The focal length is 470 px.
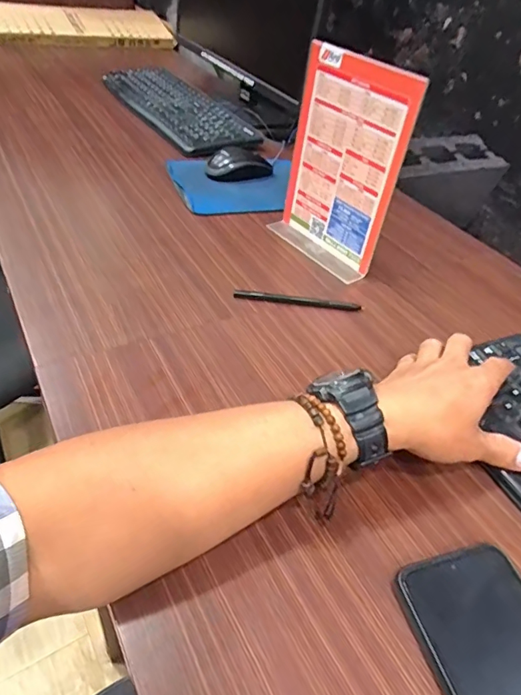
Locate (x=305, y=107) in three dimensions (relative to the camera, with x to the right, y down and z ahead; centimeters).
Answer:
(5.2, -27.7, 54.8)

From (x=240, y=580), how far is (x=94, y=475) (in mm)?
112

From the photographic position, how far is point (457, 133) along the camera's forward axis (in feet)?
2.33

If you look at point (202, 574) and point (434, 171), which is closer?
point (202, 574)

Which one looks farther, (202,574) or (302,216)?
(302,216)

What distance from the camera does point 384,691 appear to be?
0.831 ft

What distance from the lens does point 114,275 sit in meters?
0.50

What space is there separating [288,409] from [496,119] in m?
0.59

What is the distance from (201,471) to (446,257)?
49.0 centimetres

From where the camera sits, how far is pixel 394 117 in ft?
1.54

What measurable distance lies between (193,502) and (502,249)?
61.7 centimetres

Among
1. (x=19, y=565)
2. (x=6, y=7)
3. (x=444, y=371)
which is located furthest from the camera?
(x=6, y=7)

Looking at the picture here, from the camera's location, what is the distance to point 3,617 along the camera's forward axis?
8.81 inches

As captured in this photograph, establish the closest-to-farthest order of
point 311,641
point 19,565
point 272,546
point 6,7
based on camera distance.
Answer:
point 19,565
point 311,641
point 272,546
point 6,7

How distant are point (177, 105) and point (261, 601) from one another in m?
0.89

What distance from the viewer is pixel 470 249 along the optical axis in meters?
0.65

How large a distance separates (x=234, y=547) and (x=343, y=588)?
0.07 meters

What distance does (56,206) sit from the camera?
32.35 inches

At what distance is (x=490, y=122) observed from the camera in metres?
0.67

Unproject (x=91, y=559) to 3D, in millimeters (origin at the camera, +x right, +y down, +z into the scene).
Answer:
(-87, 109, 245)

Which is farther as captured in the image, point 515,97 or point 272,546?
point 515,97

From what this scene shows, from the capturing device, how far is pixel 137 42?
4.614 feet

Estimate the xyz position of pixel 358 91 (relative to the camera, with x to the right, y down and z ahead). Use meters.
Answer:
(0.102, -0.267, 0.495)
